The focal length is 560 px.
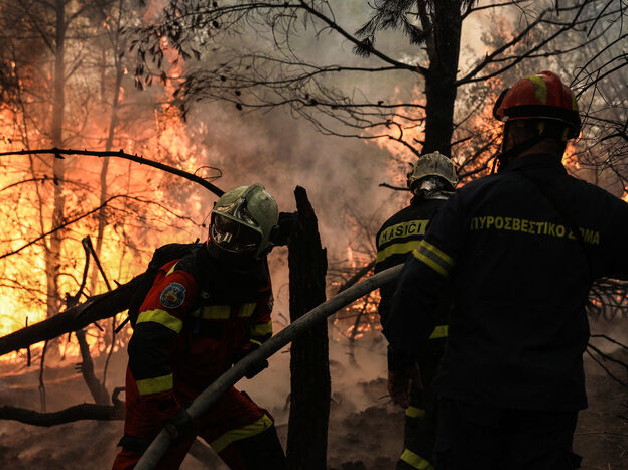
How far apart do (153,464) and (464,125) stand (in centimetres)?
2086

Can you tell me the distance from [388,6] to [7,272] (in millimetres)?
19241

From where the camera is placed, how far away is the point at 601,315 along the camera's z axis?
42.1 feet

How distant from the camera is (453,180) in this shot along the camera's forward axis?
13.6ft

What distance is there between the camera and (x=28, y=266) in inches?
729

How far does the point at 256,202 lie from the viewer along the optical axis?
329cm

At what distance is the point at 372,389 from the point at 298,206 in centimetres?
645

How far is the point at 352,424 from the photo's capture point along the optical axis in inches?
274

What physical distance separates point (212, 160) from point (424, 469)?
2190 cm

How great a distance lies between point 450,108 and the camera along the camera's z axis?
5656 mm

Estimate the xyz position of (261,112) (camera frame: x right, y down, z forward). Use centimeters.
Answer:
(-231, -548, 2507)

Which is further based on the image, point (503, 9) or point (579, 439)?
point (503, 9)

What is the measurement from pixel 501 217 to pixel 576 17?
9.90 ft

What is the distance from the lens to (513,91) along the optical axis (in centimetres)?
229

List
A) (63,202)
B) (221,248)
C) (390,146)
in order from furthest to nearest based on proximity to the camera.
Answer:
(390,146), (63,202), (221,248)

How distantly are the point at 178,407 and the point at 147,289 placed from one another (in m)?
0.77

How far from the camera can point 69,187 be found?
17.9 metres

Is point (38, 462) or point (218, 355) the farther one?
point (38, 462)

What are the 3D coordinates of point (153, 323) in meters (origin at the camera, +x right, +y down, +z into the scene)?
(-0.85, 0.47, 3.02)

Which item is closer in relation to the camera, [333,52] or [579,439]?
[579,439]

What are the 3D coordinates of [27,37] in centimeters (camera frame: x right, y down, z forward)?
(-799, -553, 1609)

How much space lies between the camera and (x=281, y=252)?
74.1 ft

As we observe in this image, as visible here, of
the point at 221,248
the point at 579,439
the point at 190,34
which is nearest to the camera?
the point at 221,248
